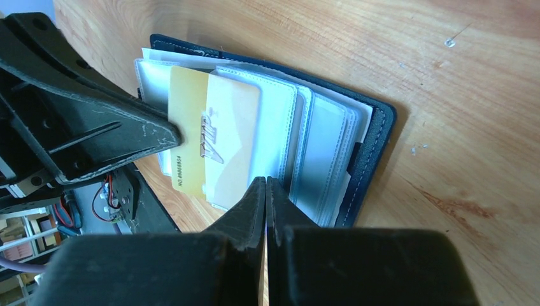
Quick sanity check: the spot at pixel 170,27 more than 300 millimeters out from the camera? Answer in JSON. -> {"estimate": false}
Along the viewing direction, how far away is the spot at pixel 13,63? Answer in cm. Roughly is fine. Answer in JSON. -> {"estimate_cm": 14}
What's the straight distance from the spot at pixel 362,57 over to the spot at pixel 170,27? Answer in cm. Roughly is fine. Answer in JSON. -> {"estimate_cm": 16}
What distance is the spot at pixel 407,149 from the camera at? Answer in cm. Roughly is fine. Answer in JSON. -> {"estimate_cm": 11}
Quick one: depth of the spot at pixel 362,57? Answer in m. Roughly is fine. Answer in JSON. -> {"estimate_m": 0.11}
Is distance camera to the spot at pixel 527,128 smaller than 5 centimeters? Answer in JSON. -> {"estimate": false}
